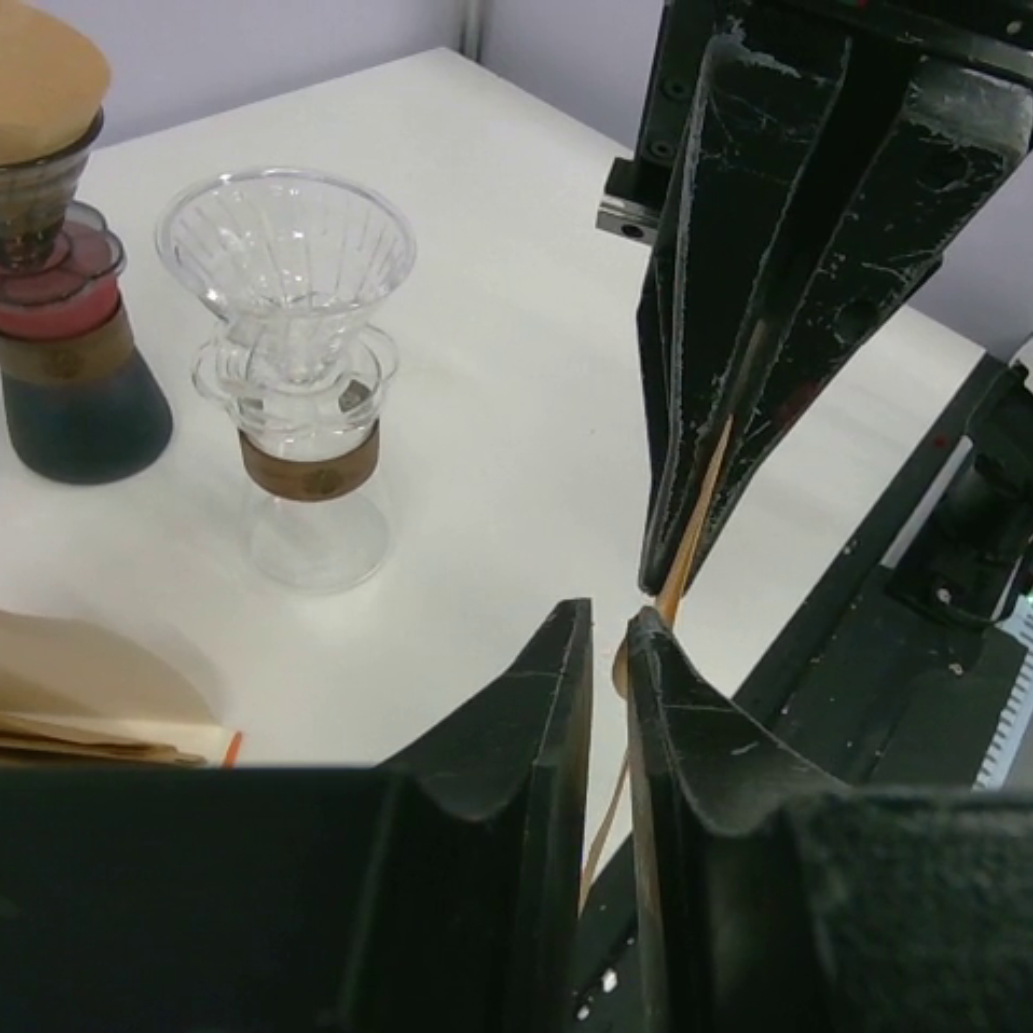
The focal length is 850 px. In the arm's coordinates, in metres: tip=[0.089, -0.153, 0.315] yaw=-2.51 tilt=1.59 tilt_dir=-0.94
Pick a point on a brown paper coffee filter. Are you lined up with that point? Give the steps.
Brown paper coffee filter: pixel (1, 85)
Going straight down, the gripper lands at: (491, 1002)
Gap right in the picture ~ -0.253 m
Gap up in the picture ~ 0.291 m
Picture right, in the arm's axes = (cos(yaw), sin(yaw)) = (cos(-2.51), sin(-2.51)) = (-0.807, -0.590)
Picture up, in the arm's axes = (-sin(yaw), cos(yaw)) = (0.590, -0.807)
Move = gap right * picture right + gap up * picture up = -0.253 * (-0.807, -0.590) + 0.291 * (0.590, -0.807) = (0.376, -0.086) m
Target = tip + move = (0.089, -0.153) + (0.376, -0.086) = (0.465, -0.239) m
Distance to move = sqrt(0.376**2 + (-0.086)**2) = 0.386 m
Lined up (within 0.02 m)? 0.386 >= 0.02, so no
